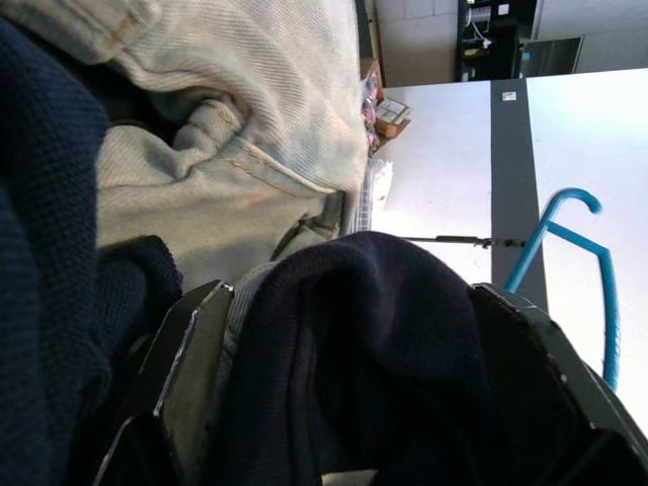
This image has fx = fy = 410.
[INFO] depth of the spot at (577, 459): 6.6cm
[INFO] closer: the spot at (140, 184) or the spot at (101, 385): the spot at (101, 385)
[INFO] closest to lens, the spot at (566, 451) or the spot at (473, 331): the spot at (566, 451)
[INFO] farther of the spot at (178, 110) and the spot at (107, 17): the spot at (178, 110)
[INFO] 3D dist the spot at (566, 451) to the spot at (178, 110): 11.8cm
